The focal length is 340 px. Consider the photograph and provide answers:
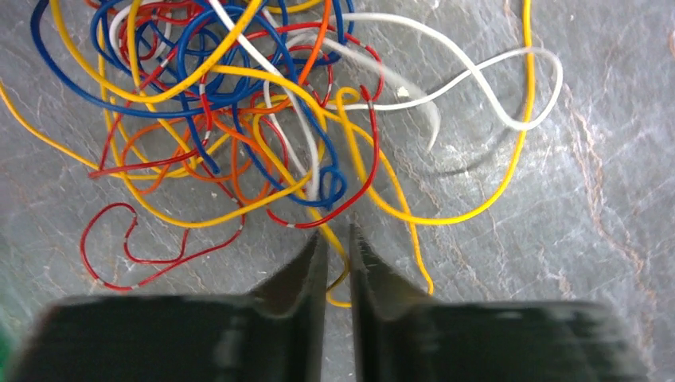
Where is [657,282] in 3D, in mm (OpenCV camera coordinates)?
(132, 38, 142)

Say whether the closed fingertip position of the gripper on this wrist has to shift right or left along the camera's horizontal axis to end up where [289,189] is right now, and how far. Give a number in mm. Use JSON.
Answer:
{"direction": "left", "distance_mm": 21}

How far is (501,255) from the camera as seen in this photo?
5.86 inches

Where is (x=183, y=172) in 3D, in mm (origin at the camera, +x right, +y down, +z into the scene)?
(-74, -9, 158)

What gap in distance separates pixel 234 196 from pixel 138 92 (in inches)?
2.26

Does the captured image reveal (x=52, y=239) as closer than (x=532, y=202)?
No

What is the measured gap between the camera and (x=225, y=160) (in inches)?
6.04

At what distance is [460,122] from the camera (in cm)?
13.4

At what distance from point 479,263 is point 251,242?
0.347ft

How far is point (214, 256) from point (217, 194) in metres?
0.034

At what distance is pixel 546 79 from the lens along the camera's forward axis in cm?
12.5

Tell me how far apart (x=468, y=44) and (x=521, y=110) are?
0.032 metres

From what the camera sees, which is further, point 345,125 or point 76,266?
point 76,266

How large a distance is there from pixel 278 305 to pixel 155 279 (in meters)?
0.142

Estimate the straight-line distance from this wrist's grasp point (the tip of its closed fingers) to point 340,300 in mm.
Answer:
39

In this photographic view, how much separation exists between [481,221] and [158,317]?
136 millimetres

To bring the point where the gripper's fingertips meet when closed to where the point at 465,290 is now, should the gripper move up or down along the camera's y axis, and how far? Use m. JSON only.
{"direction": "down", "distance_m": 0.026}

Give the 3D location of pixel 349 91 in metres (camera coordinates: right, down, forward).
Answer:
(0.003, -0.040, 0.137)

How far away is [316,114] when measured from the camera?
131 mm

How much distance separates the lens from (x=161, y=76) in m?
0.145

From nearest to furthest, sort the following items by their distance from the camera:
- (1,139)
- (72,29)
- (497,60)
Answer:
(497,60)
(72,29)
(1,139)

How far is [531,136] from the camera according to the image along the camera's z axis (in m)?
0.132

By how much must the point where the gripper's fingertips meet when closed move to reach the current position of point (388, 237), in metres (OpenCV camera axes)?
(0.023, 0.001, 0.005)

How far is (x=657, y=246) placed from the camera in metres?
0.138

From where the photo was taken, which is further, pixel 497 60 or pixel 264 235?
pixel 264 235

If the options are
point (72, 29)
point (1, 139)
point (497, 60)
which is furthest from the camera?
point (1, 139)

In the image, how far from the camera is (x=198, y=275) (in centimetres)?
17.7
